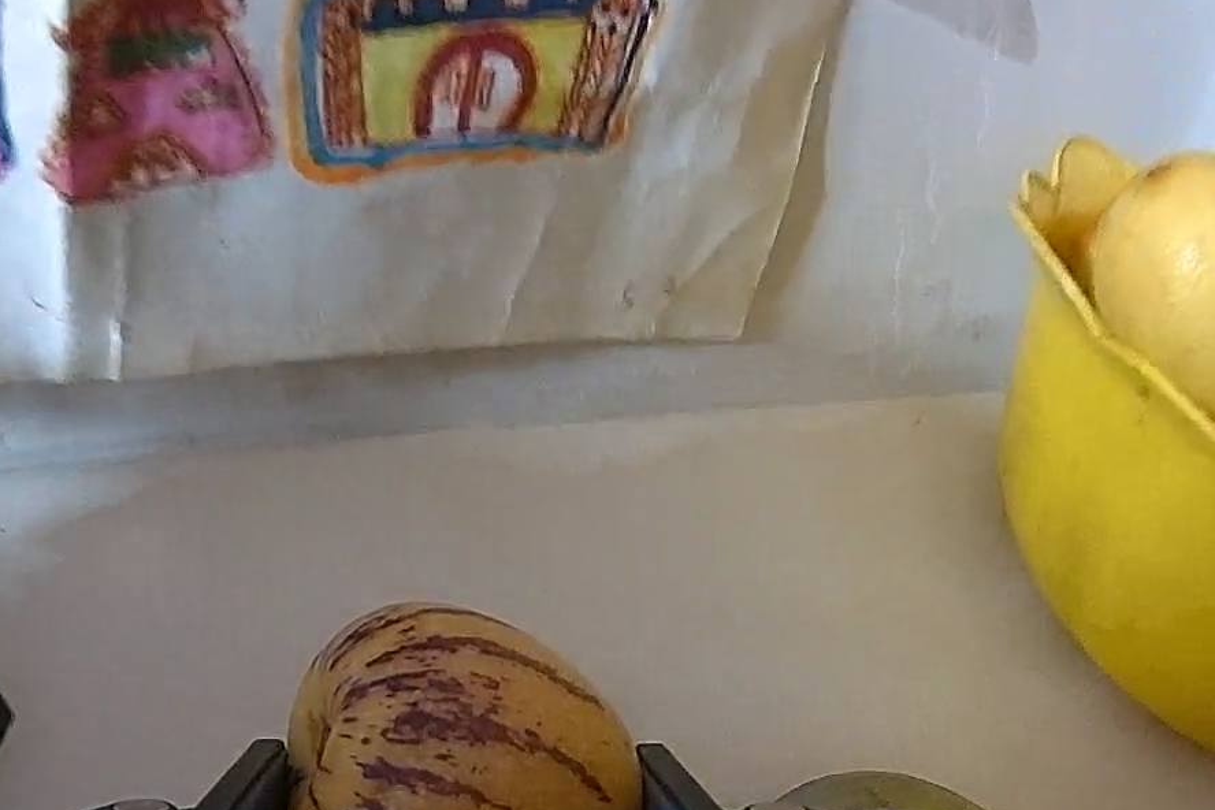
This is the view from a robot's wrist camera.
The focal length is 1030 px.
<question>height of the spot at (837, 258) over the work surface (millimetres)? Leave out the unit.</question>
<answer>51</answer>
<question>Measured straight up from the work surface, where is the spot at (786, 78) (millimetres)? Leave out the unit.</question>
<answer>105</answer>
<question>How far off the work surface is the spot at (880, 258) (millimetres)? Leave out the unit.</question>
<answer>51</answer>
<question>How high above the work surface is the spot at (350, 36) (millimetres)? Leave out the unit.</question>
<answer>112</answer>
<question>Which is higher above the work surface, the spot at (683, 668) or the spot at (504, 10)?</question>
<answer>spot at (504, 10)</answer>
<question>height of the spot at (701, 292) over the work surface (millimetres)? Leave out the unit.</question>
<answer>39</answer>
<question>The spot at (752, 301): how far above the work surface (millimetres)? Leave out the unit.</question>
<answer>36</answer>
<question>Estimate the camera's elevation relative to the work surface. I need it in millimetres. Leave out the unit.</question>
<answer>176</answer>
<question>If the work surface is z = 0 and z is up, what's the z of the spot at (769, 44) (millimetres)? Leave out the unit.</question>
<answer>114</answer>
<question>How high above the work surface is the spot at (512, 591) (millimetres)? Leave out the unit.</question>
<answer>0</answer>
